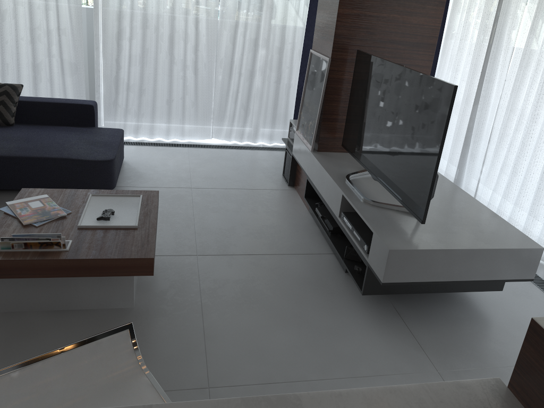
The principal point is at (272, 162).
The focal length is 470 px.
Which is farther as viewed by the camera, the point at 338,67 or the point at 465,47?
the point at 465,47

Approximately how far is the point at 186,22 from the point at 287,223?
2.37 m

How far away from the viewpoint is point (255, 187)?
13.4 feet

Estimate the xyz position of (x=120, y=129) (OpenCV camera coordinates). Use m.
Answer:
(-1.36, -0.29, 4.24)

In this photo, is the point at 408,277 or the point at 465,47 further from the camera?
the point at 465,47

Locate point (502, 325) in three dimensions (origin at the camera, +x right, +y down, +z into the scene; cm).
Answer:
(128, 91, 261)

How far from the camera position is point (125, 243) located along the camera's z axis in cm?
235

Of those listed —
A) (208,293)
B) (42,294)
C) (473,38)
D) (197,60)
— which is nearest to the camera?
(42,294)

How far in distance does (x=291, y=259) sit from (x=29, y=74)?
333cm

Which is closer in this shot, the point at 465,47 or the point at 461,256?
the point at 461,256

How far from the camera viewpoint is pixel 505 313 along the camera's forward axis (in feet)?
8.92

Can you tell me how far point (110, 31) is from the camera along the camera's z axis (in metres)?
4.57

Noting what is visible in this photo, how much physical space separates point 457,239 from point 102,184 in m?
2.54

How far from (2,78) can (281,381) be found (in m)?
4.03

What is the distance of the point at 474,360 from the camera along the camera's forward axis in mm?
2319

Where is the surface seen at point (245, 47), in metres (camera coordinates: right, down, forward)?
(-0.28, -1.18, 4.85)

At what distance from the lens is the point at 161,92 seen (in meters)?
4.88

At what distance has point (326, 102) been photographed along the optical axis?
344 cm

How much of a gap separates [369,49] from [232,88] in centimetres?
199

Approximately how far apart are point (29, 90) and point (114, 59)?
906mm

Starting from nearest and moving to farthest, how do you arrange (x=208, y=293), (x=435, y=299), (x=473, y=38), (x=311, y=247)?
1. (x=208, y=293)
2. (x=435, y=299)
3. (x=311, y=247)
4. (x=473, y=38)

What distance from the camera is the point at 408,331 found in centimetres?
247

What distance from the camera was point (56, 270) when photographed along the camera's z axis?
86.0 inches
